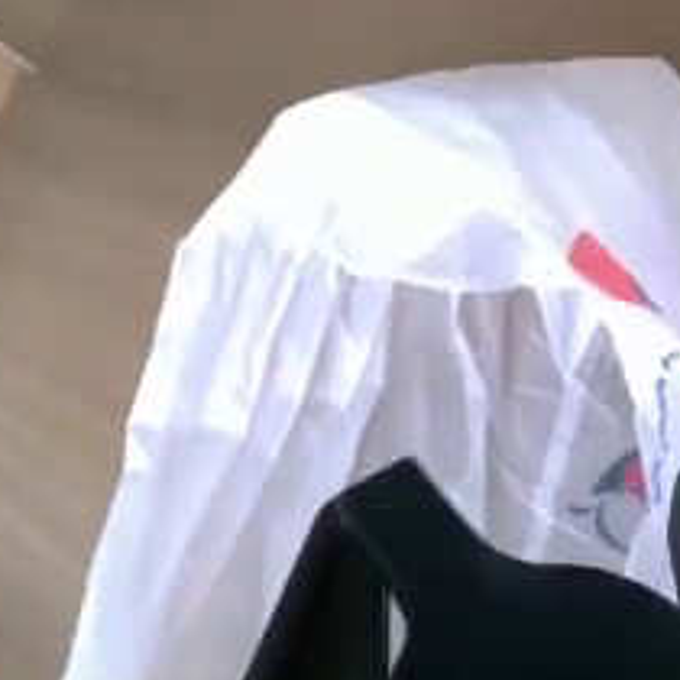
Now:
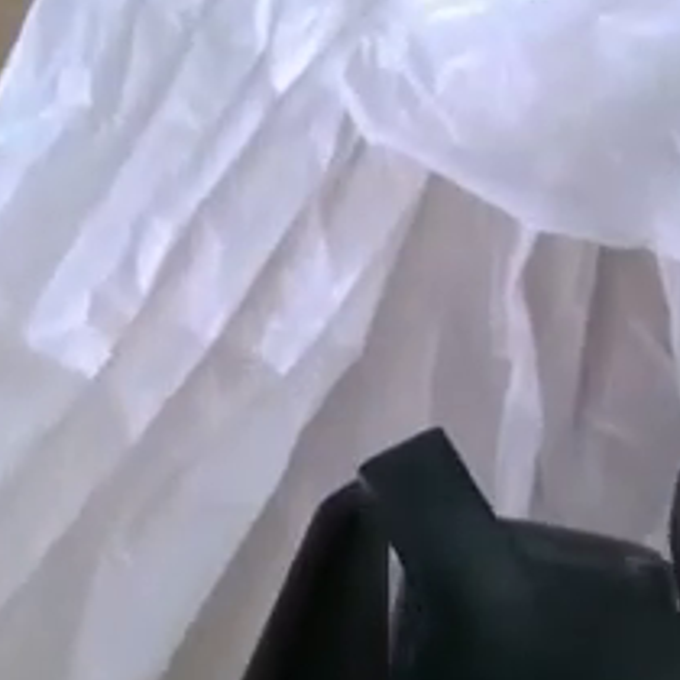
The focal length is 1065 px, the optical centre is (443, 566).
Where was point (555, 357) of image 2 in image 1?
[486, 361]
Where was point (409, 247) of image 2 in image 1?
[395, 322]
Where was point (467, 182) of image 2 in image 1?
[415, 279]
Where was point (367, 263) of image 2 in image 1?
[373, 337]
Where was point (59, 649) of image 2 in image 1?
[255, 586]
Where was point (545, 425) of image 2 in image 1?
[487, 399]
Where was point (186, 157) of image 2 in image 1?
[264, 308]
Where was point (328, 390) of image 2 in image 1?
[370, 411]
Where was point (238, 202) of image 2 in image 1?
[296, 323]
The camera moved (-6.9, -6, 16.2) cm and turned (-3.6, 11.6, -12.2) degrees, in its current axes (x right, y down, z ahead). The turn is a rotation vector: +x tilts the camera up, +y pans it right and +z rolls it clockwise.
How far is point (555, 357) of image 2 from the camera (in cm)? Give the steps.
Same point in image 1: (486, 361)
Lens distortion: small
Without the rotation = (486, 361) rotated by (3.6, -11.6, 12.2) degrees = (320, 280)
Disparity in x = 320 - 555 = -235 px
Pixels from centre = 320 - 443 = -123 px
Depth = (focal length * move right - pixels from centre * move ahead) / disparity = (1065 * (-6.9) - (-123) * 16.2) / (-235) = (-7348.5 - (-1992.6)) / (-235) = -5355.9 / (-235) = 22.8 cm
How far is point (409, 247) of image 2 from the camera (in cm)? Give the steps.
Same point in image 1: (395, 322)
Lens distortion: small
Without the rotation = (395, 322) rotated by (3.6, -11.6, 12.2) degrees = (236, 215)
Disparity in x = 236 - 409 = -173 px
Pixels from centre = 236 - 443 = -207 px
Depth = (focal length * move right - pixels from centre * move ahead) / disparity = (1065 * (-6.9) - (-207) * 16.2) / (-173) = (-7348.5 - (-3353.4)) / (-173) = -3995.1 / (-173) = 23.1 cm
